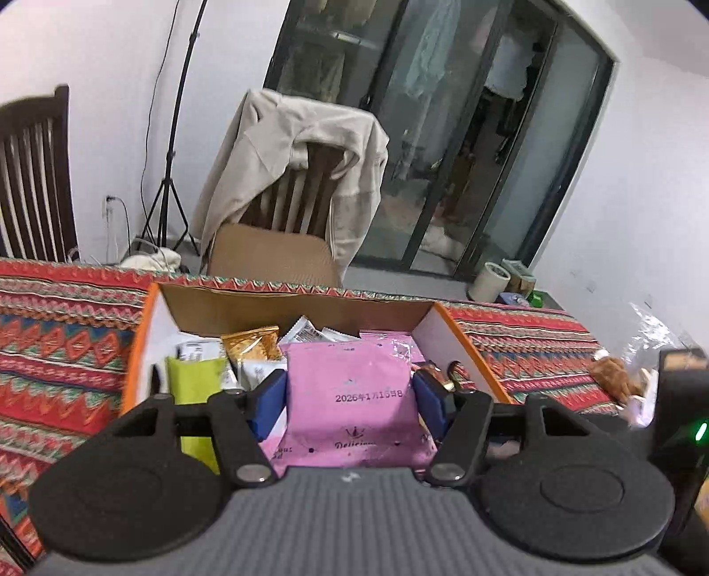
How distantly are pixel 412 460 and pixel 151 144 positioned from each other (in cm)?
159.0

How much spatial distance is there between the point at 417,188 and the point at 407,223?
0.25 metres

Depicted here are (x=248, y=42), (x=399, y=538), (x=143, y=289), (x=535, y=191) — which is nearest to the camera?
(x=399, y=538)

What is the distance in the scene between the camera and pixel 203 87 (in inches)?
45.57

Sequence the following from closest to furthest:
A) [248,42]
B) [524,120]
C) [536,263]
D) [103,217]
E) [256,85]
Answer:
[103,217] < [248,42] < [256,85] < [524,120] < [536,263]

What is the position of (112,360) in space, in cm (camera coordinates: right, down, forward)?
(-23.9, 6.4, 26.3)

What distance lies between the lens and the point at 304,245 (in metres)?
1.06

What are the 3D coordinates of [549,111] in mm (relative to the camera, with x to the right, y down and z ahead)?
(1414, -1316, 1786)

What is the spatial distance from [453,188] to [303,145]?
186.5 cm

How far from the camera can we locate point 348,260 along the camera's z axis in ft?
3.92

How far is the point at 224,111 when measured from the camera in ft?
4.23

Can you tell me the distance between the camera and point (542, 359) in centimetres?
50.3

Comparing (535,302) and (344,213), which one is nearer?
(344,213)

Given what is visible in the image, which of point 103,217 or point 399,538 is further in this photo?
point 103,217

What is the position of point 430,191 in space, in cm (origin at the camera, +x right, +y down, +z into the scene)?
(50.0, -66.1, 199.1)

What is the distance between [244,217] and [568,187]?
2.47 meters

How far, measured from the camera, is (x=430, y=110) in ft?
5.67

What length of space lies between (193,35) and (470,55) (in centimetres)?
155.3

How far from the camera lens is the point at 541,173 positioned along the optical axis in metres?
2.08

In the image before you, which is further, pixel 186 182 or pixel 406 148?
pixel 406 148

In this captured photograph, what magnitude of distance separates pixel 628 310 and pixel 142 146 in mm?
3045

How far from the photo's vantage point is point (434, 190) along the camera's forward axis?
6.495 ft

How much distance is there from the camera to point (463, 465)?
6.1cm
